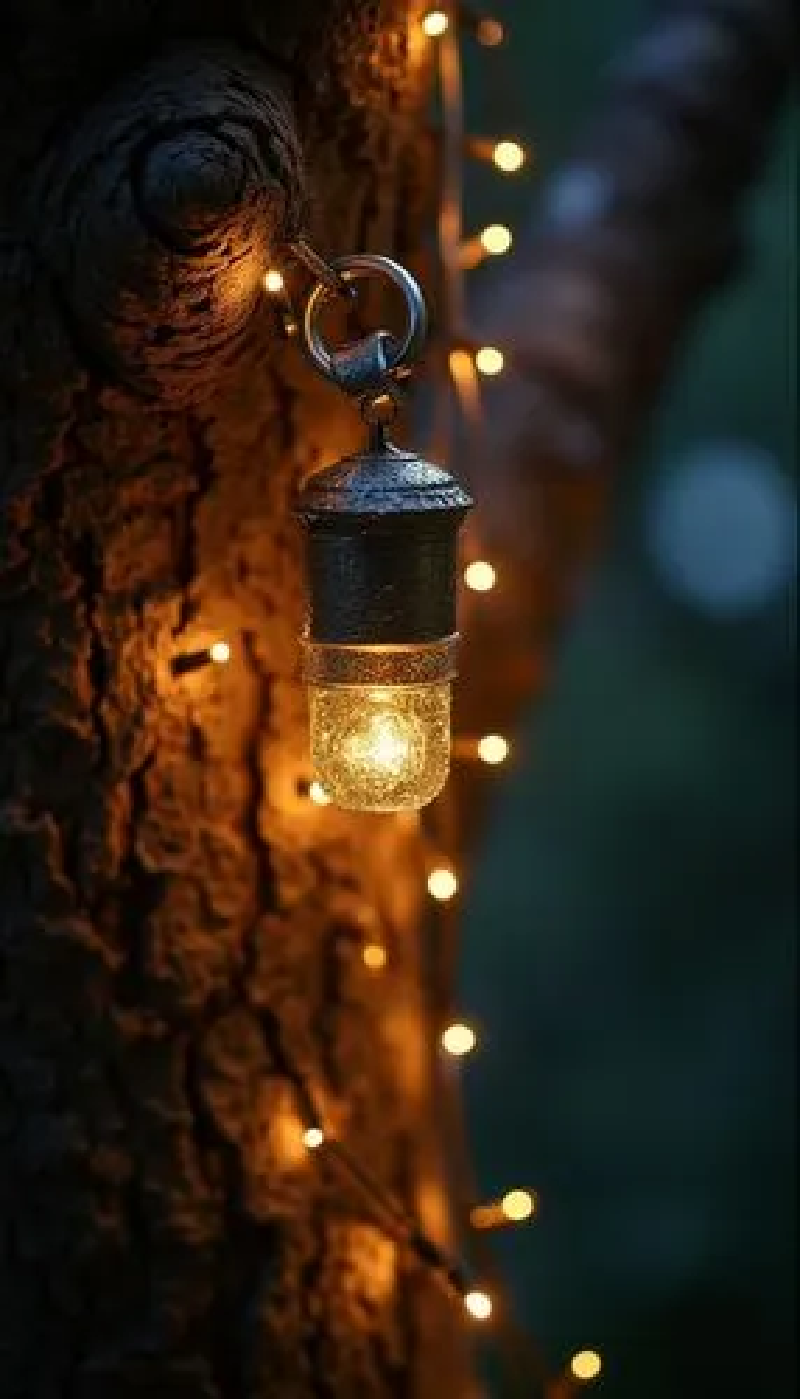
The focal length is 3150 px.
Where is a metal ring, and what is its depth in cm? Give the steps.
Location: (353, 275)
Edges: (303, 317), (423, 303)
Span in pixels = sqrt((423 - 303)^2 + (317 - 303)^2) = 121 px
Real span: about 2.9 cm
Depth = focal length * real span / span in pixels = 3150 * 2.9 / 121 = 75.5 cm
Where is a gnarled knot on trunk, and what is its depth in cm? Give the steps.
Location: (172, 216)
Edges: (127, 384), (219, 48)
Span in pixels = sqrt((219 - 127)^2 + (384 - 48)^2) = 348 px
Real span: about 8.1 cm
Depth = focal length * real span / span in pixels = 3150 * 8.1 / 348 = 73.3 cm
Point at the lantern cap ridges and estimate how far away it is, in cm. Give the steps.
Location: (381, 488)
Edges: (300, 491), (460, 485)
Span in pixels = sqrt((460 - 300)^2 + (491 - 485)^2) = 160 px
Real span: about 3.8 cm
Depth = focal length * real span / span in pixels = 3150 * 3.8 / 160 = 74.8 cm
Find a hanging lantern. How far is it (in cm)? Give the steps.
Location: (381, 586)
Edges: (376, 261), (381, 810)
Span in pixels = sqrt((381 - 376)^2 + (810 - 261)^2) = 549 px
Real span: about 13.2 cm
Depth = focal length * real span / span in pixels = 3150 * 13.2 / 549 = 75.7 cm
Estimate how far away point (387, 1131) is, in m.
0.895
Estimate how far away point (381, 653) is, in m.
0.759
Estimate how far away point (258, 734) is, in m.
0.831
